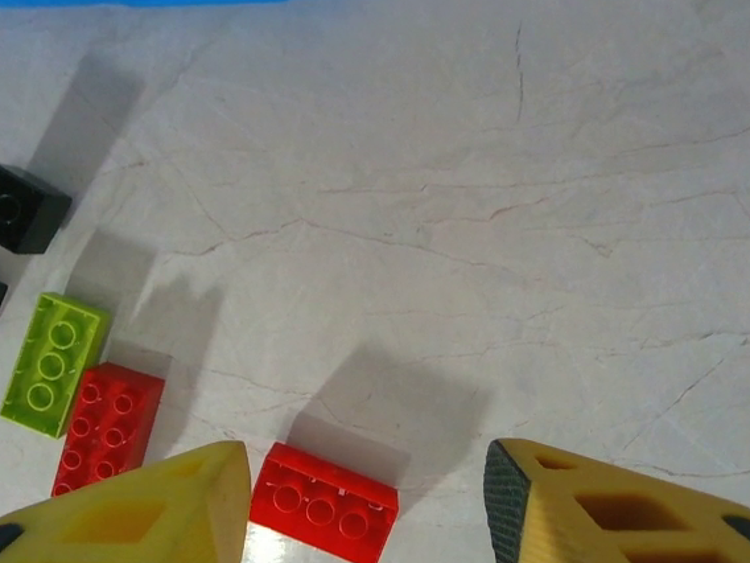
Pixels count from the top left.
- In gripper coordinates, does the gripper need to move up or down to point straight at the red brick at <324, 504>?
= down
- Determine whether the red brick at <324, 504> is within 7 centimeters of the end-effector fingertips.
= no
